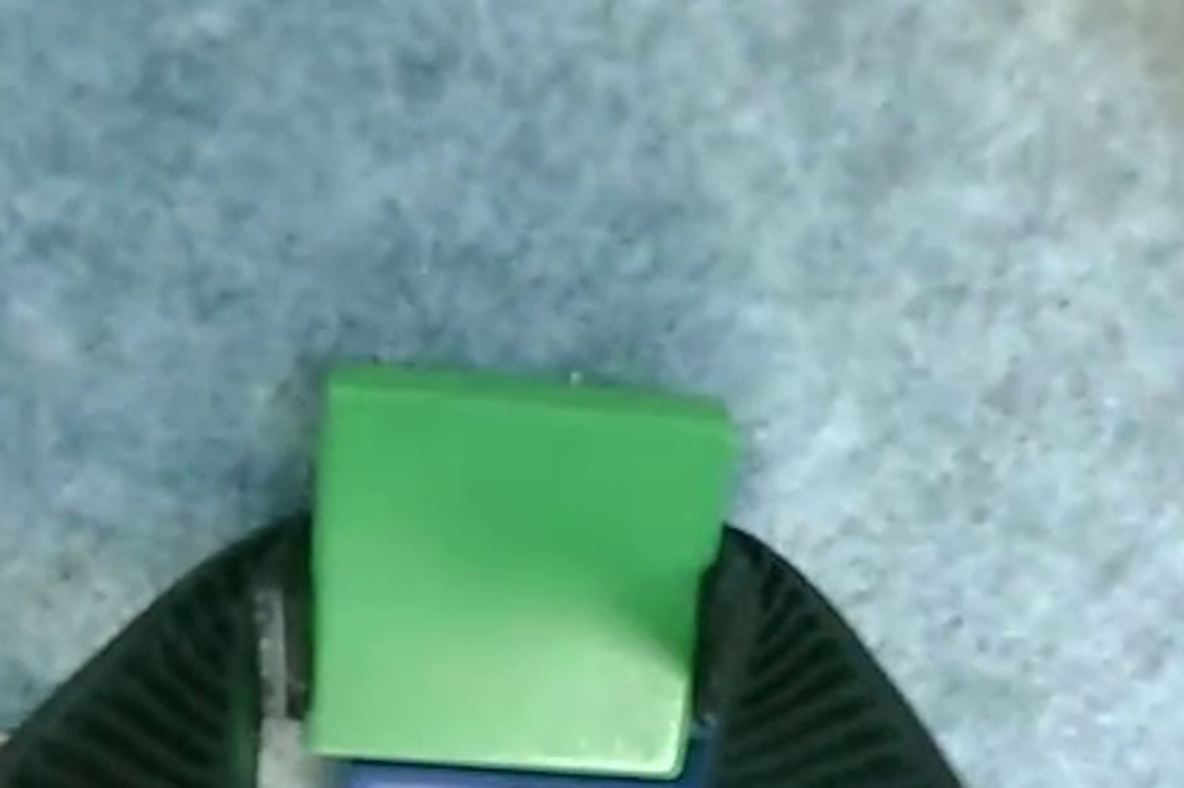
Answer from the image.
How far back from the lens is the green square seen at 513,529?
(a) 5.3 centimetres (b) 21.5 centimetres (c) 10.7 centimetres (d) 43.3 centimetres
(c)
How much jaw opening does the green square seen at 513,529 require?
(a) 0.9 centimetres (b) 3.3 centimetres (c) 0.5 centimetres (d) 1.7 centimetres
(b)
